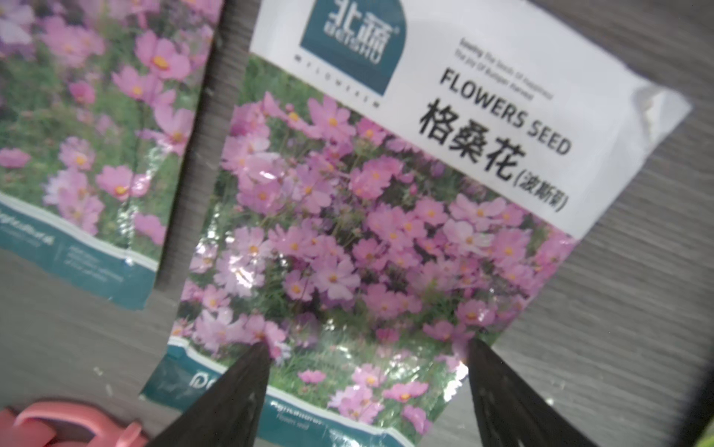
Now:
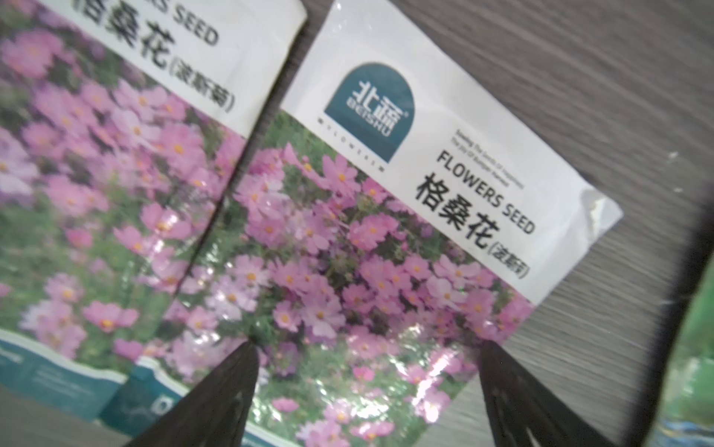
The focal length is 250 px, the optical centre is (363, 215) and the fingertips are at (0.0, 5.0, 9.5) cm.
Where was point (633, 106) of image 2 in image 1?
out of view
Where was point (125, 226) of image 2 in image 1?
[123, 67]
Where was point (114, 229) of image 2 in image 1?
[113, 75]
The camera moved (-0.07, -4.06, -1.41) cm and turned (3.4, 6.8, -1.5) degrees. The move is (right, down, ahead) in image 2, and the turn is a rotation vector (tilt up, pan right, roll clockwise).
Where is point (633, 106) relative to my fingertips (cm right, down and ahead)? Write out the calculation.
In image 1: out of view, so can't triangulate
Depth by eye ≈ 8.0 cm
Right of the camera ≈ 8.7 cm
Down from the camera ≈ -3.3 cm
From the fingertips = (right, down, depth) - fingertips = (8.7, -3.3, 8.0) - (0.0, 5.0, 9.5) = (8.7, -8.3, -1.5) cm
If I closed now, would that point be between the fingertips? no
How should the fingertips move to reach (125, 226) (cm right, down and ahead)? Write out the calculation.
In image 1: (123, 67)
Lens distortion: small
Corrected for the turn = (123, 67) rotated by (-3.4, -6.8, 1.5) degrees = (74, 61)
Shift in y = 61 - 226 = -165 px
Pixels from centre = 61 - 215 = -154 px
Depth = (focal length · move down - pixels from centre · move ahead) / shift = (250 · (-4.06) - (-154) · (-1.41)) / (-165) = (-1015 - 217.14) / (-165) = -1232.14 / (-165) = 7.5 cm
Right of the camera = (x - centre x) · depth / focal length = (125 - 363) · 7.5 / 250 = -7.1 cm
Down from the camera = (y - centre y) · depth / focal length = (226 - 215) · 7.5 / 250 = 0.3 cm
From the fingertips = (right, down, depth) - fingertips = (-7.1, 0.3, 7.5) - (0.0, 5.0, 9.5) = (-7.1, -4.7, -2.0) cm
If I closed now, would that point be between the fingertips? no
